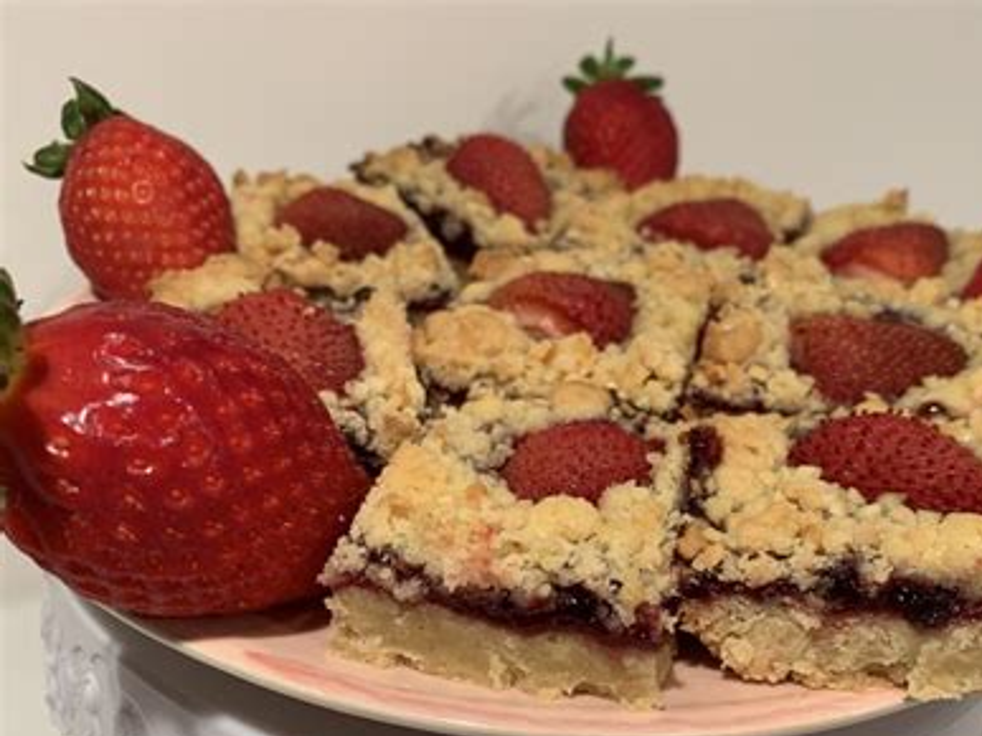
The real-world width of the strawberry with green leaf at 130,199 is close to 3 cm.
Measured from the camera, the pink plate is 41 cm away.
